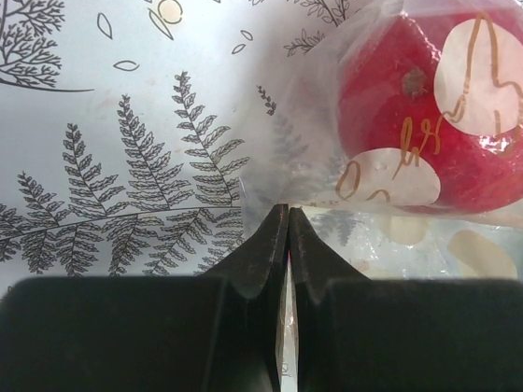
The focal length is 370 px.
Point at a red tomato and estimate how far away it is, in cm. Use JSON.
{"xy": [487, 170], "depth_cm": 9.6}
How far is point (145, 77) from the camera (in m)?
0.12
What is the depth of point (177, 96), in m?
0.12
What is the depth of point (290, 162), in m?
0.15
